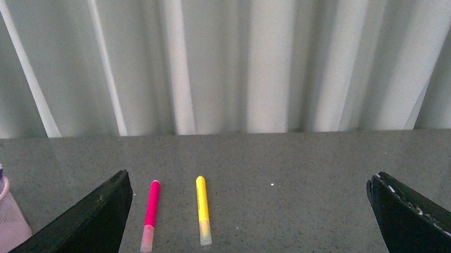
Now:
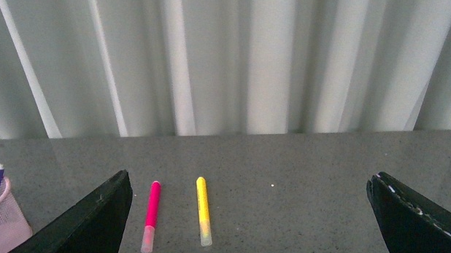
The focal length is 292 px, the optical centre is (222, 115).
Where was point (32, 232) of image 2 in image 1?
[32, 232]
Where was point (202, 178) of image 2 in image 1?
[202, 178]
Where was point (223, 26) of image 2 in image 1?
[223, 25]
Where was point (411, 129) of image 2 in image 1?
[411, 128]
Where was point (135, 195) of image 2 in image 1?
[135, 195]
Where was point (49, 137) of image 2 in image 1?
[49, 136]
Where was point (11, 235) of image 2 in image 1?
[10, 234]
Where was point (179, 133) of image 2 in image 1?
[179, 132]
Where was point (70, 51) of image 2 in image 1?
[69, 50]
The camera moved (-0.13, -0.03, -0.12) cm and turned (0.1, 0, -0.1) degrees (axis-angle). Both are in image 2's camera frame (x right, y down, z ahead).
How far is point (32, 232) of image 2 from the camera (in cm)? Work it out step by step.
Match in image 1: (32, 232)
Lens distortion: small
Without the rotation = (32, 232) rotated by (-0.1, 0, 0.1) degrees = (32, 232)
Parallax in x = 32 - 32 = 0 px, too small to triangulate
Depth by eye ~ 43.4 cm
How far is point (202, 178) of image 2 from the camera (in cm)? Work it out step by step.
Match in image 1: (202, 178)
Lens distortion: small
Without the rotation = (202, 178) rotated by (-0.1, 0, 0.1) degrees = (202, 178)
Parallax in x = 202 - 202 = 0 px, too small to triangulate
Depth by eye ~ 51.4 cm
